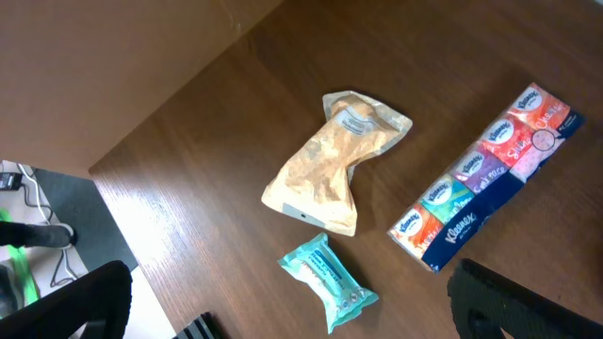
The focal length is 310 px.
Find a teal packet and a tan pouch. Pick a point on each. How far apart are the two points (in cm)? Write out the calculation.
Teal packet: at (313, 264), depth ≈ 40.7 cm
Tan pouch: at (306, 193), depth ≈ 44.2 cm
Gap across the image ≈ 9.2 cm
Depth gap = 44.2 - 40.7 = 3.5 cm
Total distance = √(gap across the image² + depth gap²) = √(9.2² + 3.5²) = 9.8 cm
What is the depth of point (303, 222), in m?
0.464
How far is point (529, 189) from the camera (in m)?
0.408
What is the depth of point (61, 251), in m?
1.481
